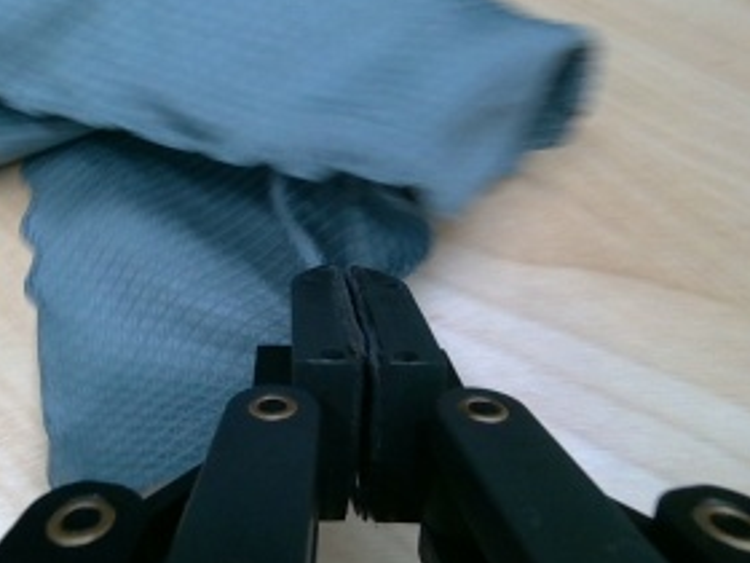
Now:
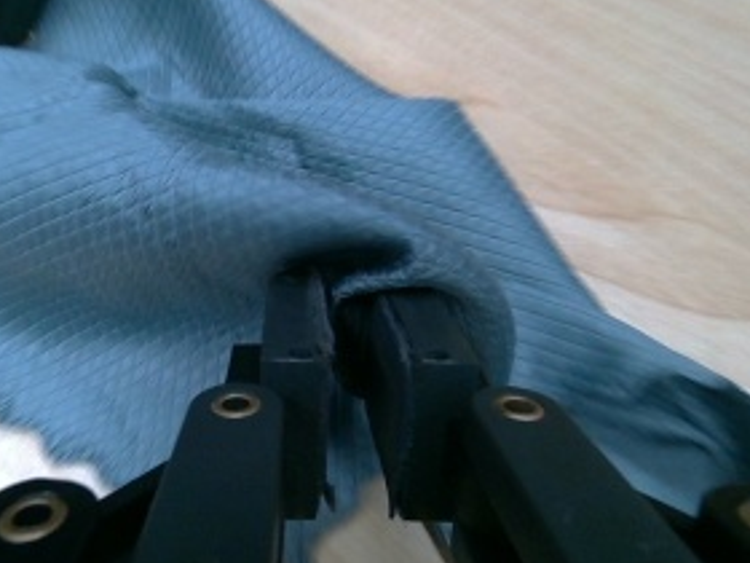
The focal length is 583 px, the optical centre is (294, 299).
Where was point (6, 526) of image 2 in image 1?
on the gripper
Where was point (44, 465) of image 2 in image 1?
out of view
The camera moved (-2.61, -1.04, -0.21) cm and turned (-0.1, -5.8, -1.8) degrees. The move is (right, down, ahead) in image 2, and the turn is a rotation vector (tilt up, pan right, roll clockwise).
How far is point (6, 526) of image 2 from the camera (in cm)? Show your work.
Match in image 1: it moves with the camera, so can't triangulate
Depth ≈ 5.7 cm
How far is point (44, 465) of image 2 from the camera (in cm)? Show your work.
Match in image 1: out of view, so can't triangulate
Depth ≈ 10.1 cm
